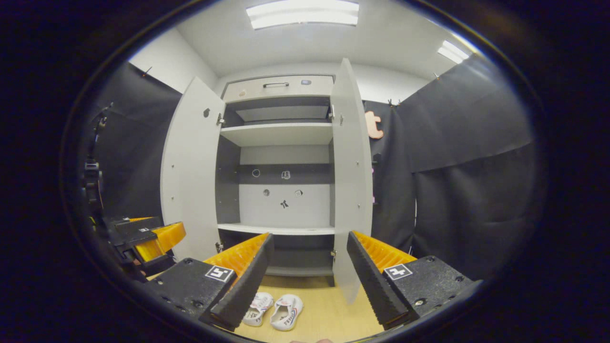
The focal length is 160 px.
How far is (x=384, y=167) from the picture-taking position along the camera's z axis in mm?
1046

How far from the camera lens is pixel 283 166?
2.667ft

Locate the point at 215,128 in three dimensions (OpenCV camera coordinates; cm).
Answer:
(-36.3, -21.3, 50.7)

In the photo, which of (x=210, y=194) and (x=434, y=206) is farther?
(x=434, y=206)

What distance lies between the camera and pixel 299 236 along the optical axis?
2.459 ft

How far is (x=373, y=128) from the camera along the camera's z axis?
110.1 centimetres

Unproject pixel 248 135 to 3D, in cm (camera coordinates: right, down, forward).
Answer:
(-25.9, -20.4, 62.9)

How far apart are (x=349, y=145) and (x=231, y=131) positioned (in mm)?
485

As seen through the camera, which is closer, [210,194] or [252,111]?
[210,194]

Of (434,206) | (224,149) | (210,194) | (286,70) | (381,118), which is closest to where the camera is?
(210,194)

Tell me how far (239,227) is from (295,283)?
0.391m

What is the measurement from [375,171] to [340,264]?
0.849m

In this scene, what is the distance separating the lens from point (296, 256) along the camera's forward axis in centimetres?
63.1

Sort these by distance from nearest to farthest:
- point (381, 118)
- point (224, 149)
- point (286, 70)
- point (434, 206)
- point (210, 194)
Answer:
point (210, 194) → point (224, 149) → point (434, 206) → point (381, 118) → point (286, 70)

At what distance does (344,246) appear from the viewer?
36.9cm

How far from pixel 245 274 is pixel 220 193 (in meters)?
0.595

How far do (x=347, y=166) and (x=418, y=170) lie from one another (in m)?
0.942

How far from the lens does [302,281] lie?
545 millimetres

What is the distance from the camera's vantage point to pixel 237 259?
0.297 feet

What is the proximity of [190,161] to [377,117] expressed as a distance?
1333 millimetres

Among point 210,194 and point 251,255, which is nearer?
point 251,255

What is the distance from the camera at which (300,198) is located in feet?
2.589

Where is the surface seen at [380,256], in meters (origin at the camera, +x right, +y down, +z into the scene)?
(0.059, 0.072, 0.093)
